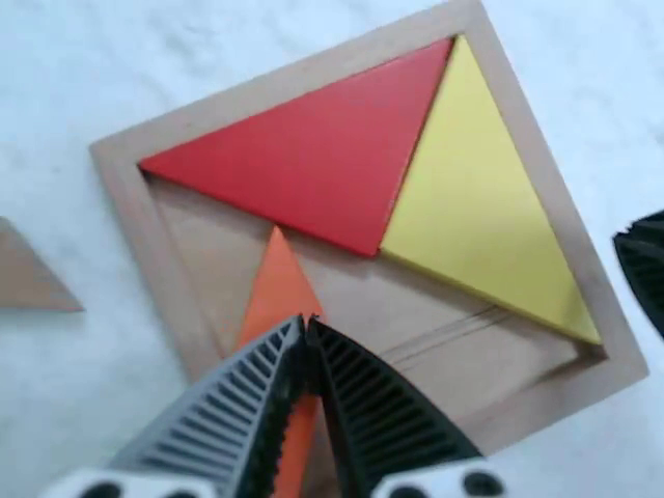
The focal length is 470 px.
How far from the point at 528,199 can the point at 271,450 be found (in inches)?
3.85

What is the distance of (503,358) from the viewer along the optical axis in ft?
0.455

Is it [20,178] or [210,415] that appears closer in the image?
[210,415]

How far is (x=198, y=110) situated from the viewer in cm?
13.2

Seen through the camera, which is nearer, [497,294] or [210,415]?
[210,415]

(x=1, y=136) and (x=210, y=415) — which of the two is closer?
(x=210, y=415)

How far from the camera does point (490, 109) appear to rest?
136 mm

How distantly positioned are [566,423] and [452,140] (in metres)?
0.090

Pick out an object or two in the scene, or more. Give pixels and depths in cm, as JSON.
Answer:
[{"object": "tan triangle", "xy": [25, 277], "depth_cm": 12.2}]

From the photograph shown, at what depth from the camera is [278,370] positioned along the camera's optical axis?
10.5cm

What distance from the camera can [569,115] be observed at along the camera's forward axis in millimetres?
146

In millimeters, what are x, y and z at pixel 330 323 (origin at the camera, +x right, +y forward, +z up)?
(-1, 137, -21)

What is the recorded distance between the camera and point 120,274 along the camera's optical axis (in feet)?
0.434

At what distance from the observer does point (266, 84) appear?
0.133 m

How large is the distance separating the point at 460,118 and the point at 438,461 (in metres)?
0.094

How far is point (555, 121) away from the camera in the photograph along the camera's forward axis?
14.5 cm

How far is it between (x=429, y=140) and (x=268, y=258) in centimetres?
5.7

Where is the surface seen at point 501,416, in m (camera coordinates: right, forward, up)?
(0.049, 0.136, -0.048)
